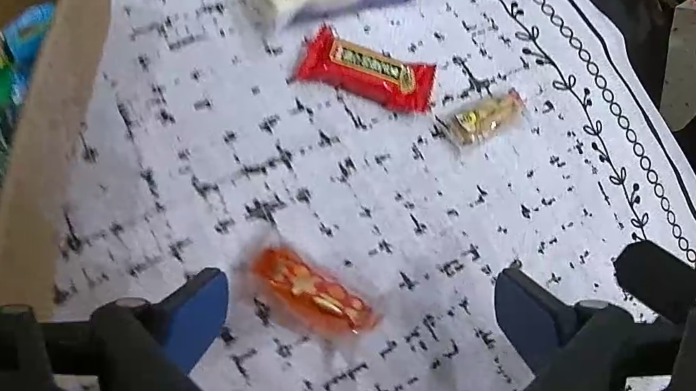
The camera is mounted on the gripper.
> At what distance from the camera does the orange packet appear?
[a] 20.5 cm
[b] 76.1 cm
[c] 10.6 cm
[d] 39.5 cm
[a]
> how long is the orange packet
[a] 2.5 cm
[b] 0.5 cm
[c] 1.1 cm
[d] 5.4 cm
[d]
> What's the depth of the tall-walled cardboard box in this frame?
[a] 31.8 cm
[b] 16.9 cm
[b]
